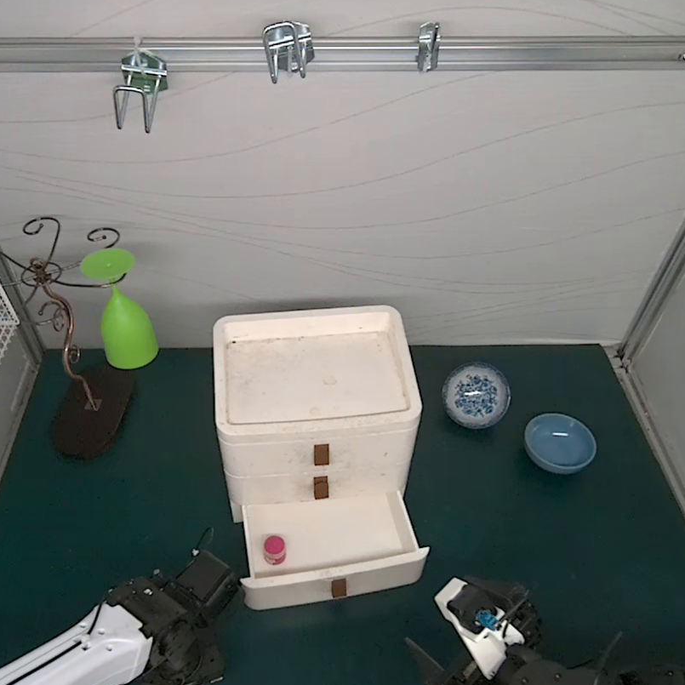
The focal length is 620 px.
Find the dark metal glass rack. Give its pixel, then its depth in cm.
(82, 425), 110.1 cm
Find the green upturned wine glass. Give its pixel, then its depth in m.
(128, 339), 0.945 m
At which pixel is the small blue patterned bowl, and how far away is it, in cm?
(477, 396), 113.8 cm
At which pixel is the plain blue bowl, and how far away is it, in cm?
(562, 443), 107.6 cm
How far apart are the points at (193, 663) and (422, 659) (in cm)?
25.7
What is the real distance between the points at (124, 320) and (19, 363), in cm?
42.3
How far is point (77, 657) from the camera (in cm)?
52.6
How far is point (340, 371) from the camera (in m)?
0.881
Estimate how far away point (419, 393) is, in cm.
83.8
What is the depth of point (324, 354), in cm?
90.5
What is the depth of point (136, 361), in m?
0.975
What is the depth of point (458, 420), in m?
1.121
